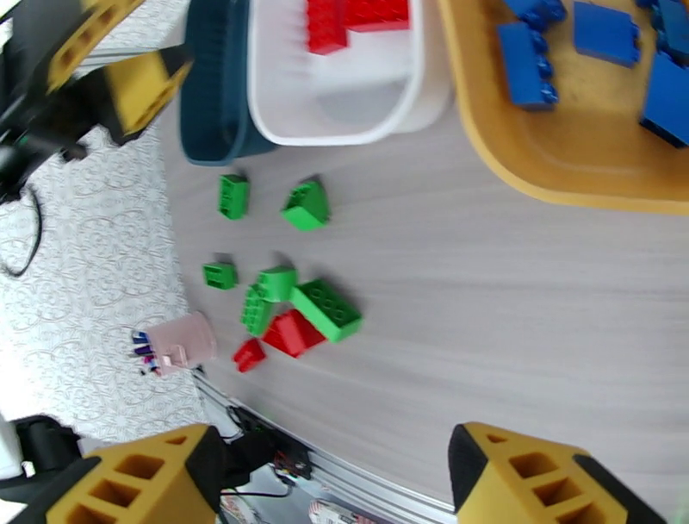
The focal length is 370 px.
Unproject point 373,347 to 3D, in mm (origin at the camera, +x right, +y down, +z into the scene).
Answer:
(29, 75, 328)

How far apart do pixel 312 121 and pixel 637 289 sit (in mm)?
275

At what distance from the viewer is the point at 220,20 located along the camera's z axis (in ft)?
1.172

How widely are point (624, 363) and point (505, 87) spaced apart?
0.188m

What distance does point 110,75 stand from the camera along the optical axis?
0.179 m

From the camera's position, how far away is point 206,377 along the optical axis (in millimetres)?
697

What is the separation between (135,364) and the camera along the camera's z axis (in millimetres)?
663

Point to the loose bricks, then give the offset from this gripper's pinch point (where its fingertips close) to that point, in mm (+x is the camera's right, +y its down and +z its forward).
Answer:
[325,308], offset (-16, -10, 239)

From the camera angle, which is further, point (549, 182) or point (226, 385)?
point (226, 385)

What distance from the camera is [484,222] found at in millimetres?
227

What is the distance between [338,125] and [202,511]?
0.284 meters

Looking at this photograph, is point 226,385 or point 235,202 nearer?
point 235,202

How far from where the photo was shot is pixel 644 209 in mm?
104

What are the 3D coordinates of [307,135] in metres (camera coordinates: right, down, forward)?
(-0.023, -0.090, 0.240)

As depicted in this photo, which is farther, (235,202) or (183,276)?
(183,276)

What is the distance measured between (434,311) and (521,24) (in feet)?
0.696

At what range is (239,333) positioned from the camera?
0.519m

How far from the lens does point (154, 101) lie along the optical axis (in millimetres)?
192
